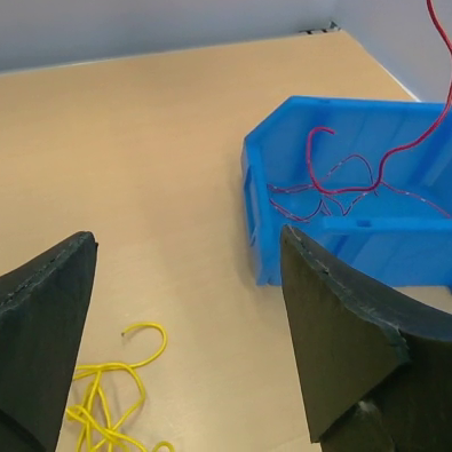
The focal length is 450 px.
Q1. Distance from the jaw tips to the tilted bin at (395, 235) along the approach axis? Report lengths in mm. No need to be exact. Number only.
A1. 104

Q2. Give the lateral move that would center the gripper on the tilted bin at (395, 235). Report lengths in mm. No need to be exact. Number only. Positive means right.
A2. 151

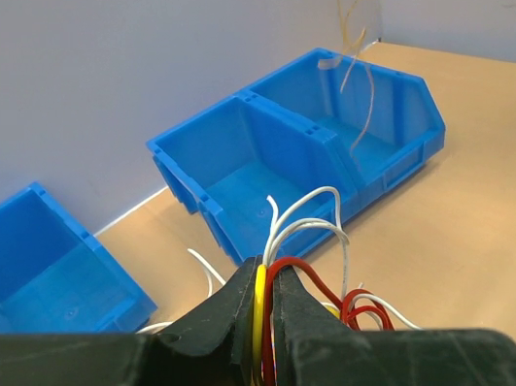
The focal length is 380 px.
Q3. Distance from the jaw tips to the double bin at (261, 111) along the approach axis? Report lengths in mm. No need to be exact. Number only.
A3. 341

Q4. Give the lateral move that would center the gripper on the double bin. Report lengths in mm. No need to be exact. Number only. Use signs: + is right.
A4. -21

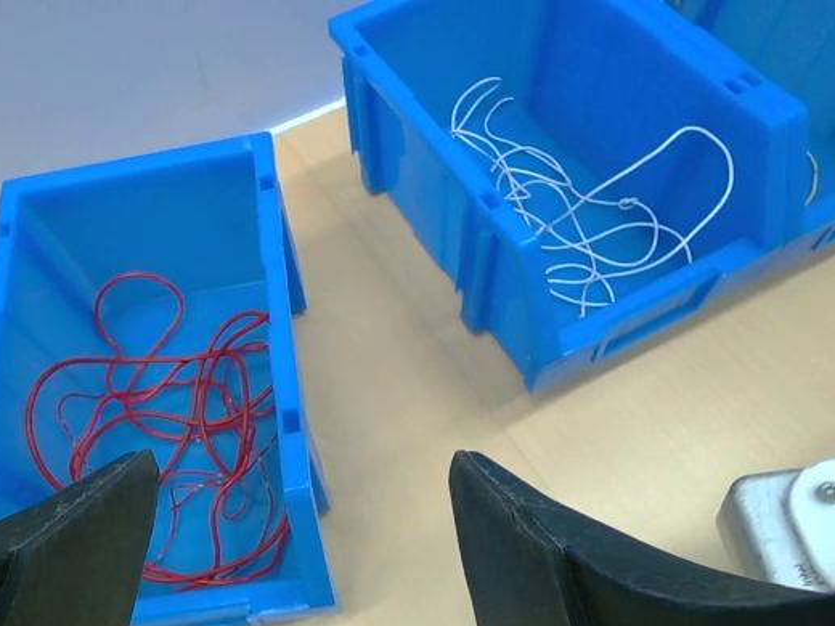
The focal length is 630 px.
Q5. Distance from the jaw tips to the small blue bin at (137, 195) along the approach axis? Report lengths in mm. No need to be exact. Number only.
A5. 221

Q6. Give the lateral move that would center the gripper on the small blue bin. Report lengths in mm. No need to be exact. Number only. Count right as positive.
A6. -98

